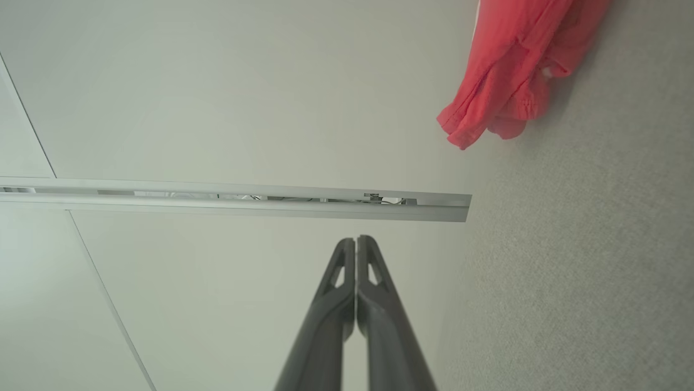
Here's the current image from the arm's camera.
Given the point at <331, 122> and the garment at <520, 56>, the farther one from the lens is the point at <331, 122>.
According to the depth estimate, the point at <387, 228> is 739 mm from the camera.
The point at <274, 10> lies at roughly 584 mm from the camera.
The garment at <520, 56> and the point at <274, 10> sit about 508 mm from each other.
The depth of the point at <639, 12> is 156 mm.
